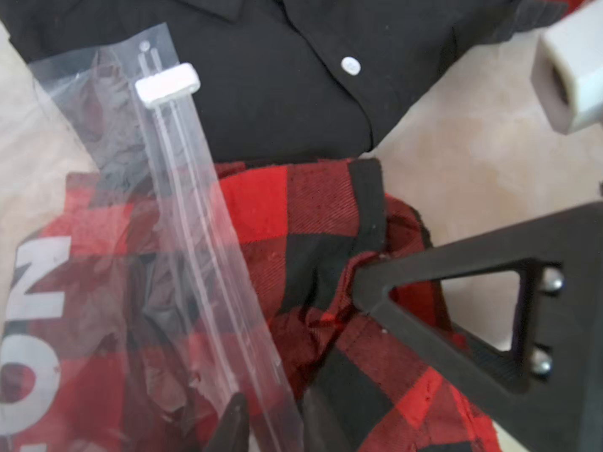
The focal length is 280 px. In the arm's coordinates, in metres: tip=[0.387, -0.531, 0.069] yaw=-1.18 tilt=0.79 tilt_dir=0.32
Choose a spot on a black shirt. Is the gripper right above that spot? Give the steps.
Black shirt: at (288, 100)
Going straight down, the gripper lands at: (272, 403)
Error right in the image ≈ 0.010 m
Error up in the image ≈ 0.140 m
Image right, in the arm's axes = (cos(yaw), sin(yaw)) = (cos(-1.18), sin(-1.18)) = (0.381, -0.925)
Image up, in the arm's axes = (-sin(yaw), cos(yaw)) = (0.925, 0.381)
Move = error right × image right + error up × image up = 0.010 × (0.381, -0.925) + 0.140 × (0.925, 0.381) = (0.133, 0.044) m
Goal = tip + move = (0.387, -0.531) + (0.133, 0.044) = (0.520, -0.487) m
Distance to move = √(0.133² + 0.044²) = 0.140 m
Lined up (within 0.02 m)? 0.140 ≥ 0.02, so no
